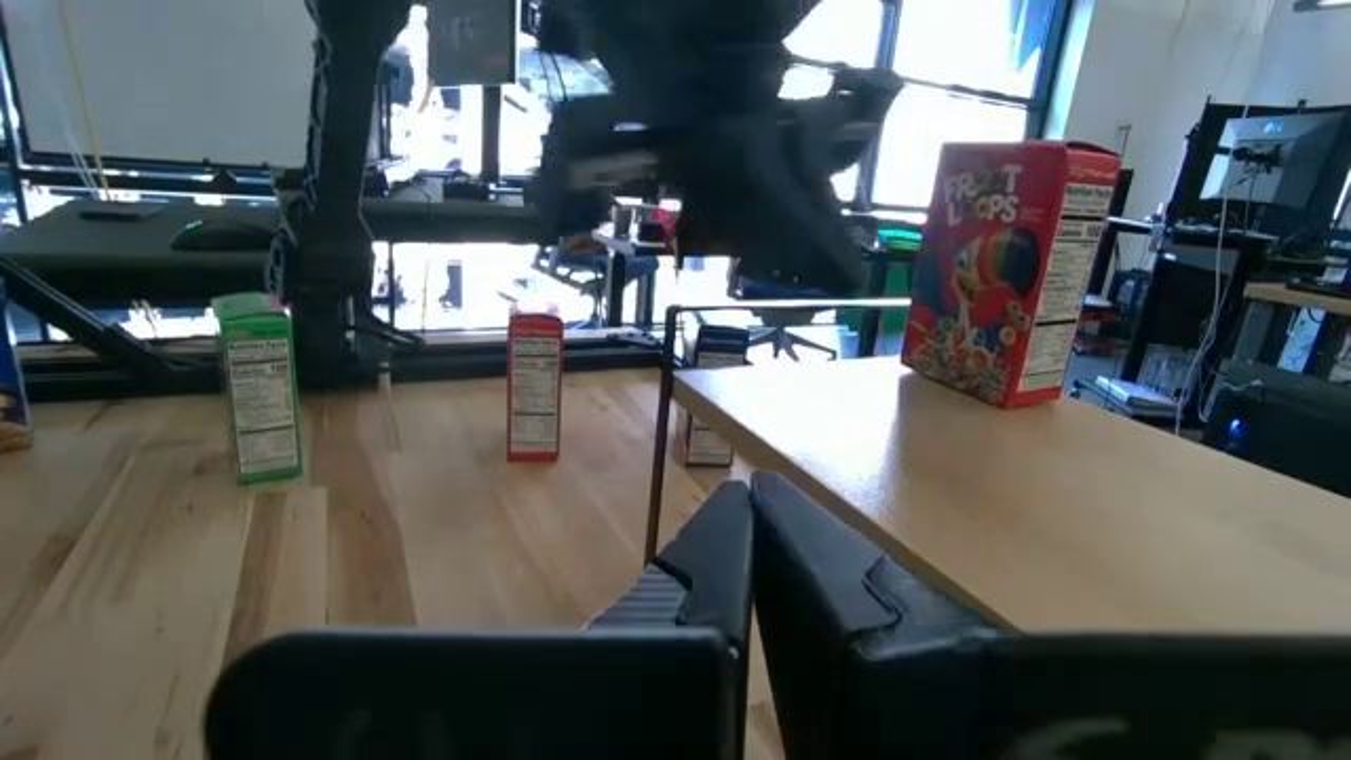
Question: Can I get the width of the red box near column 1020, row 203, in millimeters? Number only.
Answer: 77

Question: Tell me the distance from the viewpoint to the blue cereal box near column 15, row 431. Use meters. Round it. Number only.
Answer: 0.50

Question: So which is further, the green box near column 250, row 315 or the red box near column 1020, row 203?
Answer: green box

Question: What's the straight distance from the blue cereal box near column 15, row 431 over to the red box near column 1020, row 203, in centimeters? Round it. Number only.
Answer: 68

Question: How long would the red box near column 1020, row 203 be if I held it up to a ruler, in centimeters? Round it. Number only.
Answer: 12

